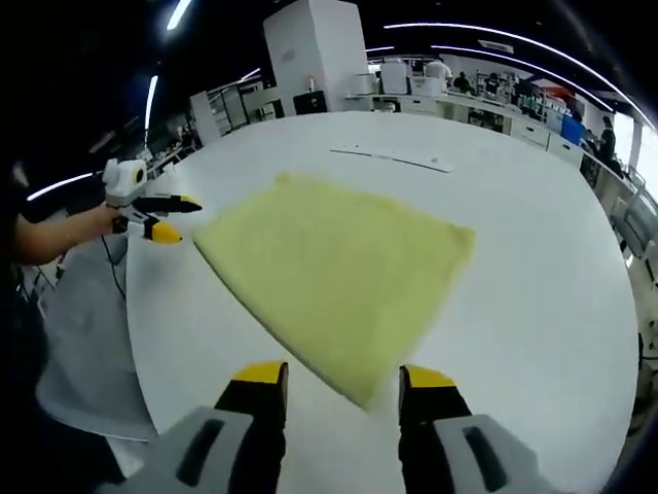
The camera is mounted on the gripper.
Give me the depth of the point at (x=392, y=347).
6.1 inches

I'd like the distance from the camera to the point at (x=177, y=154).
131.7 inches

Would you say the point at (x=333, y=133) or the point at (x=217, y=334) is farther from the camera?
The point at (x=333, y=133)

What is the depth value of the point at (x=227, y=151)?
30.1 inches

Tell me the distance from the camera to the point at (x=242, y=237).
11.2 inches

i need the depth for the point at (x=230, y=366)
6.3 inches

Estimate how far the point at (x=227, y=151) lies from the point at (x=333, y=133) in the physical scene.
19.5 inches

